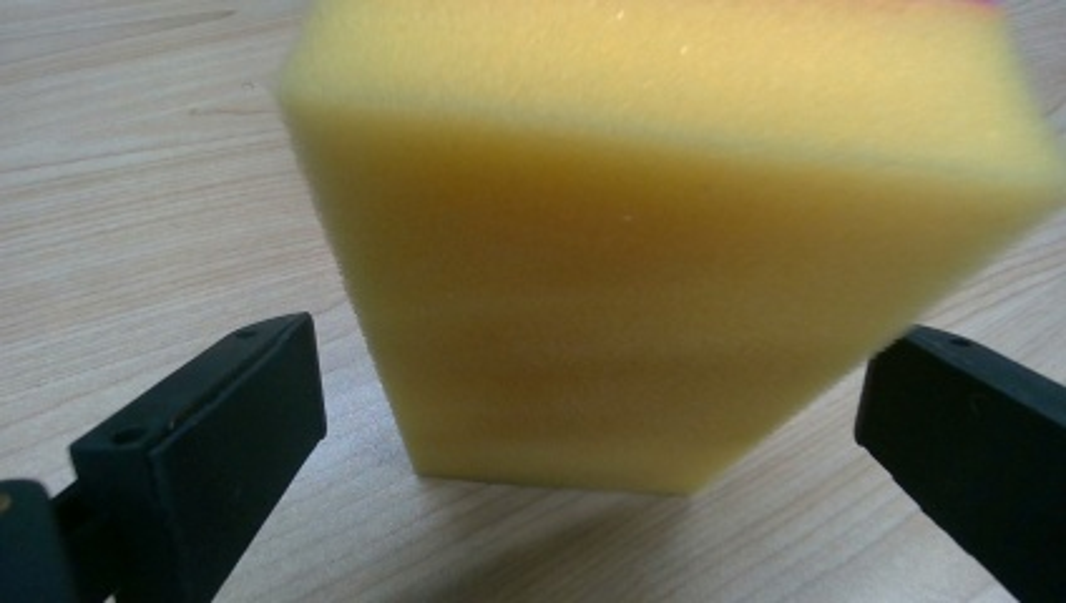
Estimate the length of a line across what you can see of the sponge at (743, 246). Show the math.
Physical size: about 6.7 cm
Opposite edges: (333, 246), (1004, 246)
Size in the image = 1004 - 333 = 671 px
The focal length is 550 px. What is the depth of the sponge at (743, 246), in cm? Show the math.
Depth = focal length * physical size / size in the image = 550 * 6.7 / 671 = 5.5 cm
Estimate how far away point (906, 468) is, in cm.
8.1
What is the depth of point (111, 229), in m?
0.164
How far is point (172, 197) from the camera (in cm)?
17.3
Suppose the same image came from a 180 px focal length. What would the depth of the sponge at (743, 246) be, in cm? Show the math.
Depth = focal length * physical size / size in the image = 180 * 6.7 / 671 = 1.8 cm
